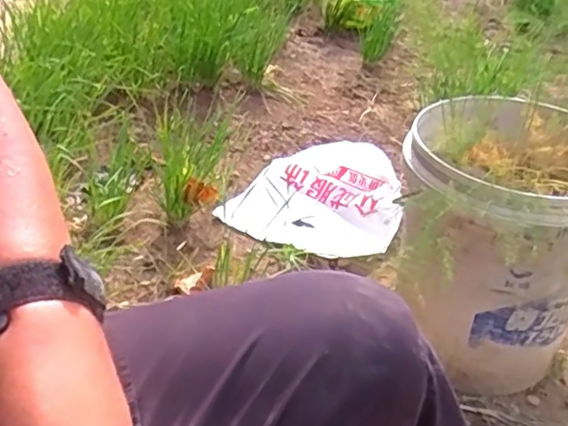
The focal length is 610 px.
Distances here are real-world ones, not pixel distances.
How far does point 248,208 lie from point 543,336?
59.4 cm

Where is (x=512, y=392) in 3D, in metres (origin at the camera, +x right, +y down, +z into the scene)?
(0.341, 0.267, 0.896)

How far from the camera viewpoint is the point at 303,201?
1297 millimetres

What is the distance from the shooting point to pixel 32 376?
0.25 m

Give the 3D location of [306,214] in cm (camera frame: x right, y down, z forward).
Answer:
(4.8, 0.3, 127.7)

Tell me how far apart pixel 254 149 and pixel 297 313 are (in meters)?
1.15

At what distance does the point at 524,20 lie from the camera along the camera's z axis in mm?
756

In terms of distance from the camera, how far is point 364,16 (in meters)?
2.21

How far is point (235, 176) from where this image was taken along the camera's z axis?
1.39m

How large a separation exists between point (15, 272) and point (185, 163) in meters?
1.00

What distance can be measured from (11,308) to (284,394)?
0.15m

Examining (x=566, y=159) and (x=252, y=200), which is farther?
(x=252, y=200)

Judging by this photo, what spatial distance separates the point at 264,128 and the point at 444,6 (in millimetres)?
1495

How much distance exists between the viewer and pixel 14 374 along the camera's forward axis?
0.25 metres

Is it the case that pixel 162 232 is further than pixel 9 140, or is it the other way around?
pixel 162 232

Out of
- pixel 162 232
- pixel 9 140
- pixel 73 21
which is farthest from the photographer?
pixel 73 21

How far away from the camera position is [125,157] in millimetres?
1321

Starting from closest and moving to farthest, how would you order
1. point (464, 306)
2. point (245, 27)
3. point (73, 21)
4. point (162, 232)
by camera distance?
point (464, 306), point (162, 232), point (73, 21), point (245, 27)

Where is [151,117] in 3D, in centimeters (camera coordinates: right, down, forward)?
(-28.3, -20.6, 132.5)

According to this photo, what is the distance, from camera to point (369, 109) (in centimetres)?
169.2

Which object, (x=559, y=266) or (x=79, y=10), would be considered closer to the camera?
(x=559, y=266)

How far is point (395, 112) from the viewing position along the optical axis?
68.56 inches

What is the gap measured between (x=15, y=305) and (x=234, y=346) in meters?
0.13
